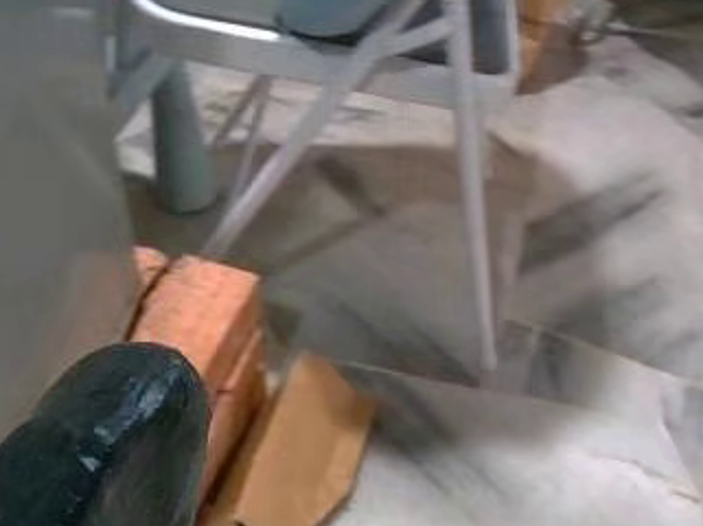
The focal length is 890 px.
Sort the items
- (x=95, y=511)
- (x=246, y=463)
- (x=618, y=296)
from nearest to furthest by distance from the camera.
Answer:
1. (x=95, y=511)
2. (x=246, y=463)
3. (x=618, y=296)

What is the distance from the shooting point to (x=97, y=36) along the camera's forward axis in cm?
71.3

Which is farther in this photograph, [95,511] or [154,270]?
[154,270]

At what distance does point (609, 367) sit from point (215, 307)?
532 mm

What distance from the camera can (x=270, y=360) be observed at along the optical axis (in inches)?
42.87

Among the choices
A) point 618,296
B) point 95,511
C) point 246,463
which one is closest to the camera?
point 95,511

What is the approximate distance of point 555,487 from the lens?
38.49 inches

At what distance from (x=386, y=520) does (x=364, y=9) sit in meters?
0.515

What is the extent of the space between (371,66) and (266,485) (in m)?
0.417

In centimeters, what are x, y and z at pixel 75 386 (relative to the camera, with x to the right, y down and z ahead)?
(-2.7, 1.2, 8.8)

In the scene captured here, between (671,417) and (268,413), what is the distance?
1.644 feet

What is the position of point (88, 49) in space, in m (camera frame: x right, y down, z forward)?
(-0.195, -0.159, 0.702)

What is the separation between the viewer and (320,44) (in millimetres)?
843

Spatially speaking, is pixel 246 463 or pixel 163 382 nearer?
pixel 163 382

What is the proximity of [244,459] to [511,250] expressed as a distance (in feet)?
1.785

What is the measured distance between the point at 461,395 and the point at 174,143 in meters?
0.508

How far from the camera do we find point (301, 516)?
0.885 meters

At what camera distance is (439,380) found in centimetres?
108.3

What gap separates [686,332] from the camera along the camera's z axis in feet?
3.876

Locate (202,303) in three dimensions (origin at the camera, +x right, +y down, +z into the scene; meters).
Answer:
(-0.145, 0.041, 0.887)

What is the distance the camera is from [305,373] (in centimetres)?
98.5

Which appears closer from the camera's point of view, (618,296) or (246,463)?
(246,463)

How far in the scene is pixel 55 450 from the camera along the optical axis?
0.237ft
